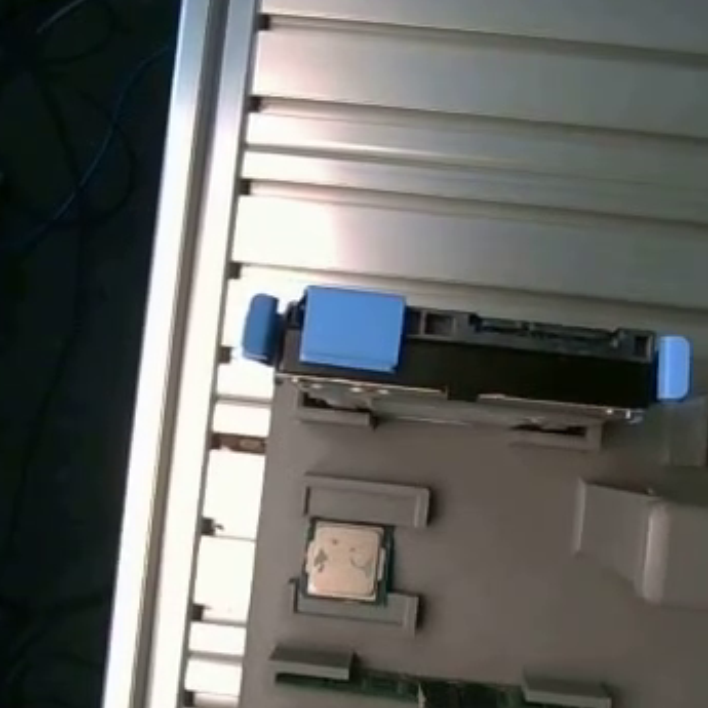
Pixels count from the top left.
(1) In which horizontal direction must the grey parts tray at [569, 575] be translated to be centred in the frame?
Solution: left
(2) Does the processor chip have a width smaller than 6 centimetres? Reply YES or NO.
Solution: YES
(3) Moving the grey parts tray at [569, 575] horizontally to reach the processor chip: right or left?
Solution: left
